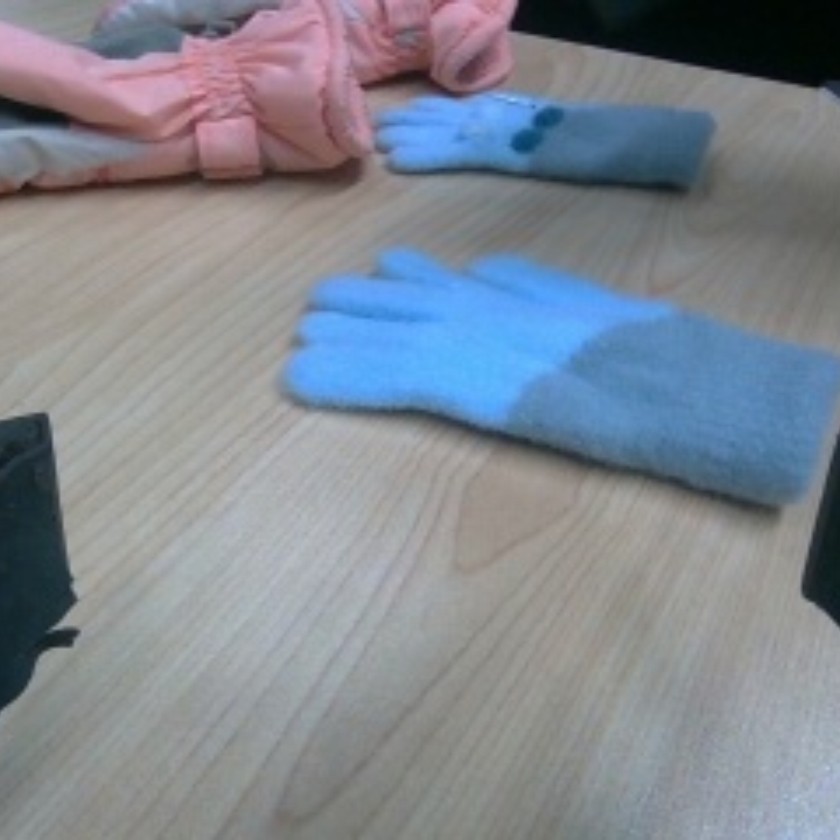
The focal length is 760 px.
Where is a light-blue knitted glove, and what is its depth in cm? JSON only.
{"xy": [582, 369], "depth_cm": 18.8}
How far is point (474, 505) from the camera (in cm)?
16.9
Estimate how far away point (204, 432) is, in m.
0.185
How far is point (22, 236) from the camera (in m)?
0.257
